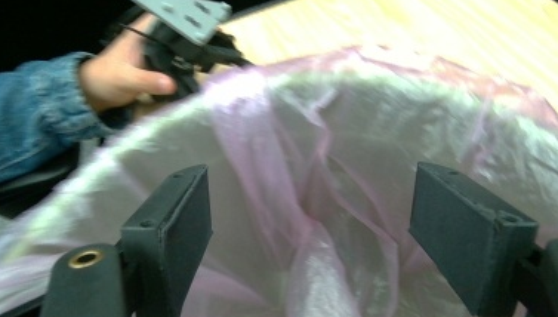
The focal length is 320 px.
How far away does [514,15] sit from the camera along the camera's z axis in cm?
41.4

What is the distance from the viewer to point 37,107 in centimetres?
33.9

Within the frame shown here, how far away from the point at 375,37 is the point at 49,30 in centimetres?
55.3

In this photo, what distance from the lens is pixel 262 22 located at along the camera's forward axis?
1.594 feet

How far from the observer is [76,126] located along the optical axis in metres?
0.348

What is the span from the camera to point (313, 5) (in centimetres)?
49.2

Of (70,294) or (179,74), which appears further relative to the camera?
(179,74)

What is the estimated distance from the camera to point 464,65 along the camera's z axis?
38.1cm

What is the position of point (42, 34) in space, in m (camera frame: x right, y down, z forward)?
(-0.415, -0.217, 0.570)

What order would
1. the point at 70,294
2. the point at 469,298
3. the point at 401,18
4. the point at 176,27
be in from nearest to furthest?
the point at 70,294 → the point at 469,298 → the point at 176,27 → the point at 401,18

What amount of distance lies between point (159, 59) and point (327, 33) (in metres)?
0.239

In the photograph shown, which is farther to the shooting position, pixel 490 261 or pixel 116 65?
pixel 116 65

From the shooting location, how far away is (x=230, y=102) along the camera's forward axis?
13.7 cm

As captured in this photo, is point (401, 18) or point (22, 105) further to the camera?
point (401, 18)

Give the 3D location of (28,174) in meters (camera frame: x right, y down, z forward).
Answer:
(-0.286, 0.018, 0.371)

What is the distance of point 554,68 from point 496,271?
0.414m

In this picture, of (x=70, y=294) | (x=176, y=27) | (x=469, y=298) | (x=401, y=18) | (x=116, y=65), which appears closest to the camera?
(x=70, y=294)

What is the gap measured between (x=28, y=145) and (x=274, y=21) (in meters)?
0.352

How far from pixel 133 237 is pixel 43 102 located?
1.161 feet

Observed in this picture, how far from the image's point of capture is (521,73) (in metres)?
0.363

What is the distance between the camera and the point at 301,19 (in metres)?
0.475

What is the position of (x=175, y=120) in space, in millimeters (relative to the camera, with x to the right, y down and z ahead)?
(-43, -16, 135)
